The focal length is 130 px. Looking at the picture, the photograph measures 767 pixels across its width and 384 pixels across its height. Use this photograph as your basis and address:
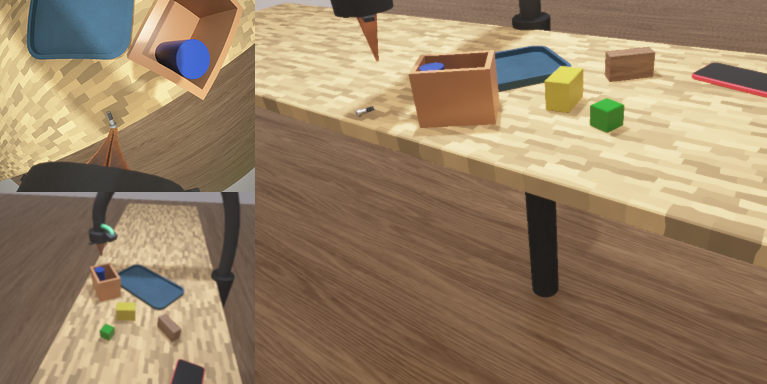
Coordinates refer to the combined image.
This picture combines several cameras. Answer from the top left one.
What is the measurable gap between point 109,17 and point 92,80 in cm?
9.4

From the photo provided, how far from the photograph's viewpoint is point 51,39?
15.6 cm

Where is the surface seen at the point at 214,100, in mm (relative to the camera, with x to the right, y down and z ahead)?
(946, 50, 1177)

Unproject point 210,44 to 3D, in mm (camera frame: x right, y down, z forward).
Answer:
(89, -56, 111)

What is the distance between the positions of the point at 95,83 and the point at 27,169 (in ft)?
1.27

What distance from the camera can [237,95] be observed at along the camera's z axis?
3.817ft

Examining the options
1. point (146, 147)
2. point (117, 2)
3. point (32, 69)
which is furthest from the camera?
point (146, 147)

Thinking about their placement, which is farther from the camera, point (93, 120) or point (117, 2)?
point (93, 120)

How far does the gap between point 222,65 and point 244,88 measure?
160.4 centimetres

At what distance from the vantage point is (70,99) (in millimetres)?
194

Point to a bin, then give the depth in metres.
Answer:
(188,25), 0.153 metres

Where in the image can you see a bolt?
(111, 120)

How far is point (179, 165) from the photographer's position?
1.53 m

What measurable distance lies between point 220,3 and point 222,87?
139.4cm

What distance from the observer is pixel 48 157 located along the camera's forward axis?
24.9 centimetres

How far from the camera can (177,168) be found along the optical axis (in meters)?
1.55

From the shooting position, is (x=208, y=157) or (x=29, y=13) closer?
(x=29, y=13)

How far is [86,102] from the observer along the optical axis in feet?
0.65

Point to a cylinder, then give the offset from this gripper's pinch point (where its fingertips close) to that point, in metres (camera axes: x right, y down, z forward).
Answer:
(184,57), offset (0.059, -0.063, -0.020)

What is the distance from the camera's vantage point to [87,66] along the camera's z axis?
0.18 m
